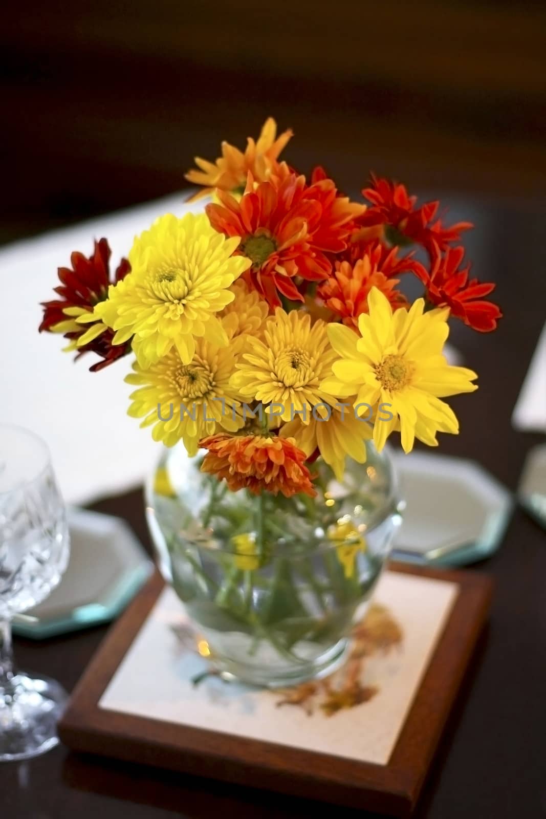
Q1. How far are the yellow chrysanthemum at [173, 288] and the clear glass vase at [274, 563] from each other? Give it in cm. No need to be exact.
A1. 22

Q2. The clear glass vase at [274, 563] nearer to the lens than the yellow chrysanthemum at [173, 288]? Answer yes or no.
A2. no

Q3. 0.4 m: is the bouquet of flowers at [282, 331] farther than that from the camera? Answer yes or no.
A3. yes

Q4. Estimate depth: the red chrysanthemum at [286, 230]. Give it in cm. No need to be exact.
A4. 91

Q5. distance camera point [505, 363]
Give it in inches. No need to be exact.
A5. 57

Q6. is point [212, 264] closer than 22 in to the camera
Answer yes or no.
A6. no

